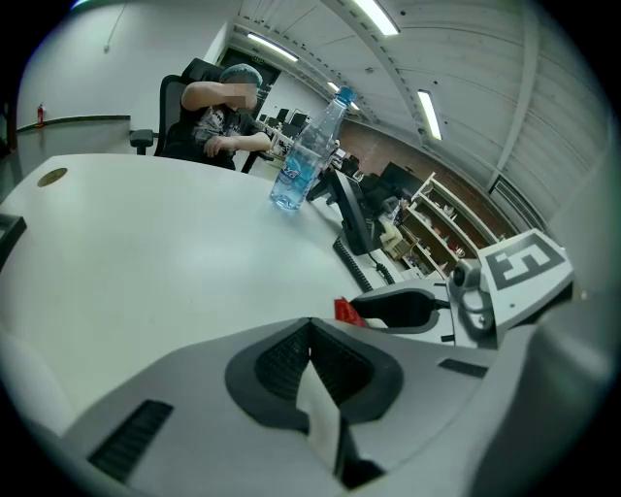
Q1. The spot at pixel x=319, y=299 vs the spot at pixel x=359, y=136: is the first one nearer the camera? Answer yes or no.
A1. Yes

Q2. The spot at pixel x=400, y=193 vs the spot at pixel x=197, y=152: is the first one nearer the camera? Answer yes or no.
A2. No

Q3. The spot at pixel x=229, y=329 vs the spot at pixel x=253, y=256: is the first one nearer the camera? Answer yes or no.
A3. Yes

Q4. What distance separates the spot at pixel x=422, y=288 from the camera? (in cm) Tell me briefly.
A4. Its depth is about 13.0cm.

Q5. How far apart, point to point, are the spot at pixel x=359, y=136 and the spot at pixel x=319, y=299? (in cm) Tell me briefly.
A5. Just about 582.1cm.

Q6. How far does the spot at pixel x=197, y=152 sit from the spot at pixel x=253, y=256? (in cm) Tell me briefly.
A6. ~65.6cm

Q7. Find the distance between the spot at pixel x=400, y=193 and the spot at pixel x=229, y=329. (in cm) Tell me briefly.
A7. I get 406.1cm.

